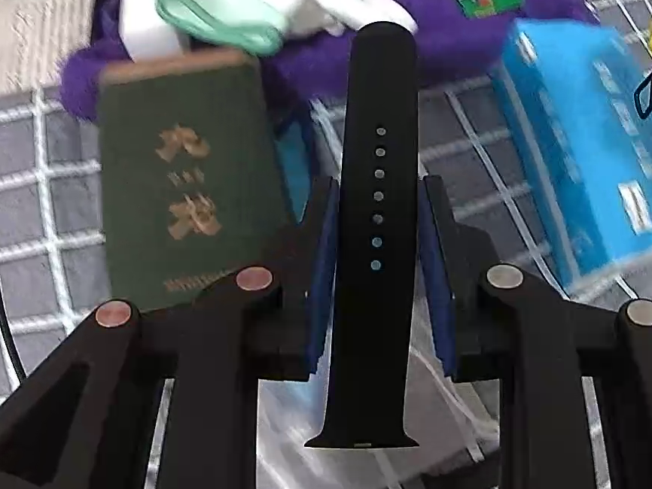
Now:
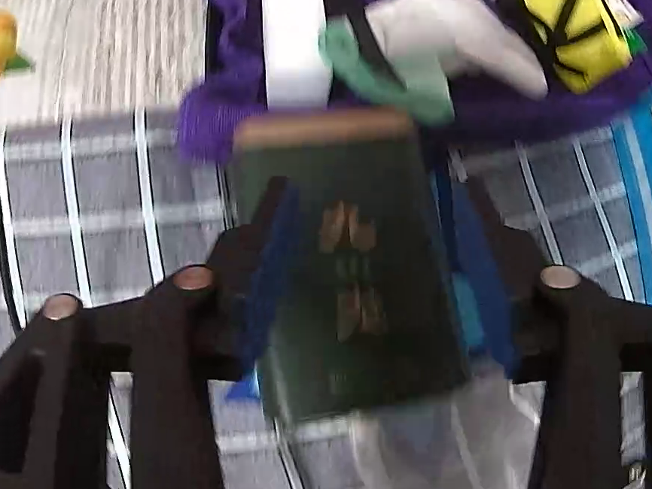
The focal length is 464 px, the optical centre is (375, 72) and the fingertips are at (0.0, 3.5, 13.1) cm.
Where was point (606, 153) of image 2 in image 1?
[485, 98]
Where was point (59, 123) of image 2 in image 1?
out of view
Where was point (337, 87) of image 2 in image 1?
[191, 39]
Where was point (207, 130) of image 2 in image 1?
[81, 82]
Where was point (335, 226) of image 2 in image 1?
[171, 144]
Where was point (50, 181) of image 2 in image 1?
out of view
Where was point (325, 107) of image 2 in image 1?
[180, 54]
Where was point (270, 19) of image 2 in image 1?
out of view
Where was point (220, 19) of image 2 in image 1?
out of view
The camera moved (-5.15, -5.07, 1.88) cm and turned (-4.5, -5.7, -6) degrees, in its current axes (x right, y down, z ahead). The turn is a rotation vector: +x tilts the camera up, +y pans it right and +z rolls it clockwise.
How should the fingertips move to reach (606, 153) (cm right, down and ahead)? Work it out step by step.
Match in image 1: (485, 98)
Lens distortion: too large to triangulate
Depth: about 27.6 cm
Right of the camera: about 15.3 cm
Down from the camera: about 5.3 cm
Offset = (right, down, depth) - fingertips = (15.3, 5.3, 27.6) - (0.0, 3.5, 13.1) = (15.3, 1.8, 14.5) cm
If I closed now, would that point be between the fingertips? no
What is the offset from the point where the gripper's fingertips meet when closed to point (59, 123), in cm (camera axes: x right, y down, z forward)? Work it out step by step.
Match in image 1: out of view, so can't triangulate
Depth: about 20.3 cm
Right of the camera: about -16.7 cm
Down from the camera: about 2.7 cm
Offset = (right, down, depth) - fingertips = (-16.7, 2.7, 20.3) - (0.0, 3.5, 13.1) = (-16.7, -0.8, 7.2) cm
If I closed now, would that point be between the fingertips? no
